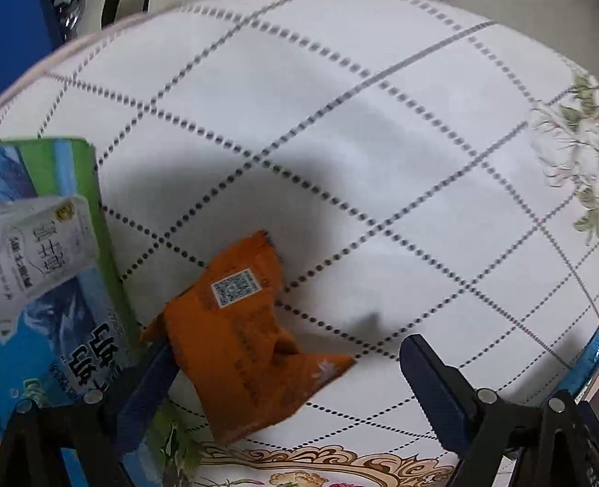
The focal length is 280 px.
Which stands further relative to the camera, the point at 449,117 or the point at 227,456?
the point at 227,456

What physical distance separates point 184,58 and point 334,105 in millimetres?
74

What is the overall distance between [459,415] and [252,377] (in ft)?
0.241

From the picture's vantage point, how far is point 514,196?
0.121 m

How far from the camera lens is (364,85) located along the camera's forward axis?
0.359ft

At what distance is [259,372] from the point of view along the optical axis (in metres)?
0.098

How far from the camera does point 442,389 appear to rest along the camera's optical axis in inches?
2.90

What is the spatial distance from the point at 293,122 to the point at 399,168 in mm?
51

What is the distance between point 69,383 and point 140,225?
86 millimetres

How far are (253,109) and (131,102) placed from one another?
6.4cm

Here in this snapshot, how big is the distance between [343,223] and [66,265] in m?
0.127

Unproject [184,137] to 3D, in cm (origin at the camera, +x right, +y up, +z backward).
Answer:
(-5.3, 4.9, -11.7)

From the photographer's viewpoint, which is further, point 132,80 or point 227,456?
point 227,456

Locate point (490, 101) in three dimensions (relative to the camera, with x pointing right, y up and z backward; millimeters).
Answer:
(99, 74, -107)

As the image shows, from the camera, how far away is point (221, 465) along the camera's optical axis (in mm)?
190

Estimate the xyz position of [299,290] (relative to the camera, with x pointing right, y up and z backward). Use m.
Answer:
(0.000, -0.023, -0.137)

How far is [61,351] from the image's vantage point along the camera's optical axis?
0.078 m

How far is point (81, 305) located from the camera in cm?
9.7

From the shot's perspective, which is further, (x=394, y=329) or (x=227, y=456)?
(x=227, y=456)

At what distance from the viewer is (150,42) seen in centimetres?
10.1

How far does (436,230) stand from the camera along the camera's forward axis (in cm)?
12.8
